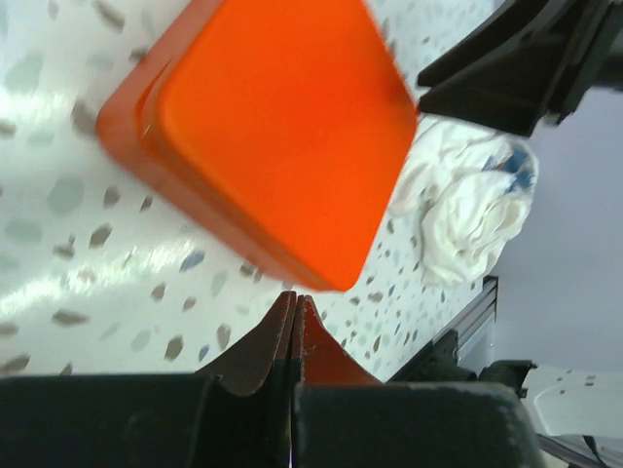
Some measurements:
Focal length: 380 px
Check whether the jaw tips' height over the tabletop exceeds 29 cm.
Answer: No
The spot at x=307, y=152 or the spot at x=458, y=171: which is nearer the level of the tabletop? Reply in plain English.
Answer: The spot at x=458, y=171 is lower.
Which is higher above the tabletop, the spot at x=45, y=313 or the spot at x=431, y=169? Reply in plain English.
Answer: It's the spot at x=431, y=169.
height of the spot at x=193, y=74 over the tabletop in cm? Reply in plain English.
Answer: It's 6.9 cm up.
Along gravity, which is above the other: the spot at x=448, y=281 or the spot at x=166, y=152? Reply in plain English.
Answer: It's the spot at x=166, y=152.
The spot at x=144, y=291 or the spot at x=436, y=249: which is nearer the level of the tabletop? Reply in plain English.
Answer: The spot at x=144, y=291 is lower.
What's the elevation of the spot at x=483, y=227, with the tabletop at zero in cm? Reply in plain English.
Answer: Its height is 5.9 cm.
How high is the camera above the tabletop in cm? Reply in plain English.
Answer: It's 23.3 cm up.
